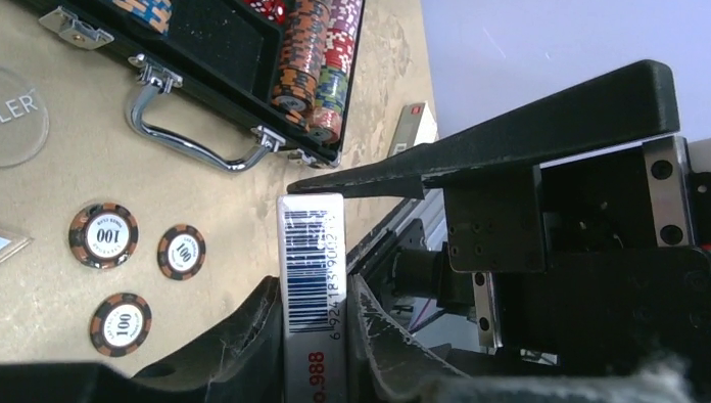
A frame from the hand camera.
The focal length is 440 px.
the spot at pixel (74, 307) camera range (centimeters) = 24.7
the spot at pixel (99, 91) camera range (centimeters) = 25.9
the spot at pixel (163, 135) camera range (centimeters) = 29.0
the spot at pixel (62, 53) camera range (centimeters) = 24.0
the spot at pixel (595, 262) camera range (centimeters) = 14.8
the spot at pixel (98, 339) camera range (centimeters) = 25.7
